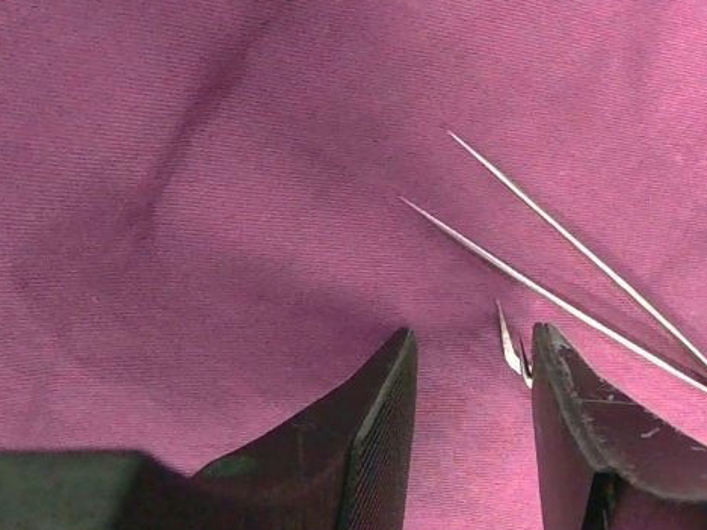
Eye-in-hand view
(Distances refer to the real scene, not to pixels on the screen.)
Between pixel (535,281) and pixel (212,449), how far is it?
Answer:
8.1 cm
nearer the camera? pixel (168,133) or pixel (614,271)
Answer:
pixel (168,133)
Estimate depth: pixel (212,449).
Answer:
14.9 cm
